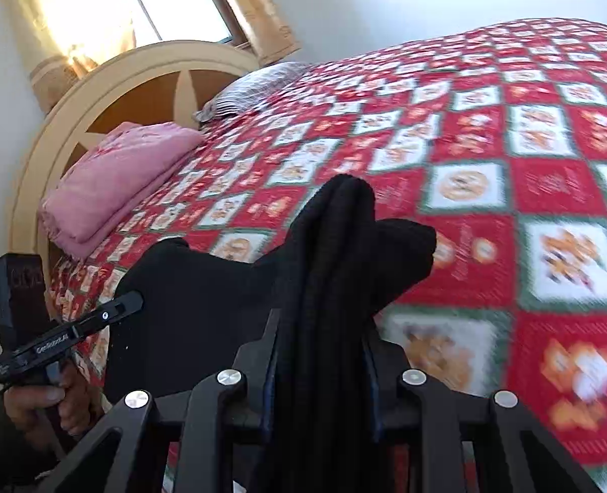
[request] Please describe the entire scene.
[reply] A bed with a curved headboard stands near a window with light-coloured curtains, and it is covered with a red and white checked bedspread. A folded pink item and a striped pillow lie near the headboard. In the foreground, a black gripper holds dark fabric, and a hand is visible at the left edge.
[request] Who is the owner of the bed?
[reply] The photo cannot show that.
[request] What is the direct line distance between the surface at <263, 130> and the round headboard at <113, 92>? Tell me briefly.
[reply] Roughly 857 mm.
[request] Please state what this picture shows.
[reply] The picture shows a bed with a patterned cover, seen from behind a black gripper that is holding a piece of black fabric.
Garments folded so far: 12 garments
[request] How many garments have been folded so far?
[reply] So far, 12 garments have been folded.
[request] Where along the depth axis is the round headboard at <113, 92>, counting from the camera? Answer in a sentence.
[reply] The camera is 1037 mm from the round headboard at <113, 92>.
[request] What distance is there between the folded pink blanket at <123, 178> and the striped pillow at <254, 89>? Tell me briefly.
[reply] About 766 mm.
